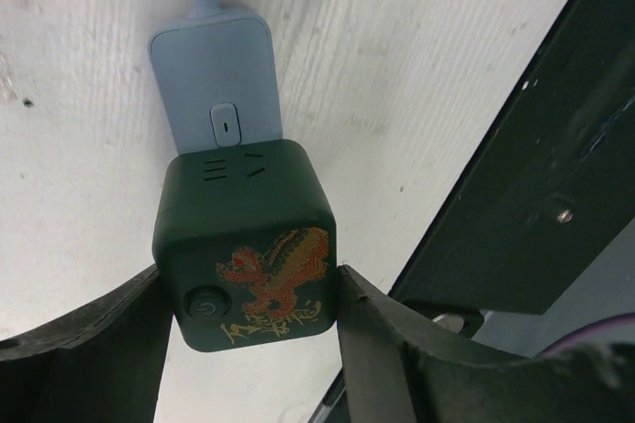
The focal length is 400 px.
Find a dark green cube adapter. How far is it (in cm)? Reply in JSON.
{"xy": [245, 225], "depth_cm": 12.1}
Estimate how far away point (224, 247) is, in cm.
12.1
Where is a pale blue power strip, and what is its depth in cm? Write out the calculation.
Location: (212, 48)
Endpoints: (156, 81), (274, 64)
Size in pixels = √((274 - 156)² + (81 - 64)²) = 119 px
True size ≈ 4.6 cm
Depth = focal length · true size / size in pixels = 400 · 4.6 / 119 = 15.5 cm
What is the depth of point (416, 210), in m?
0.23
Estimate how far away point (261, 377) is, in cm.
31.0
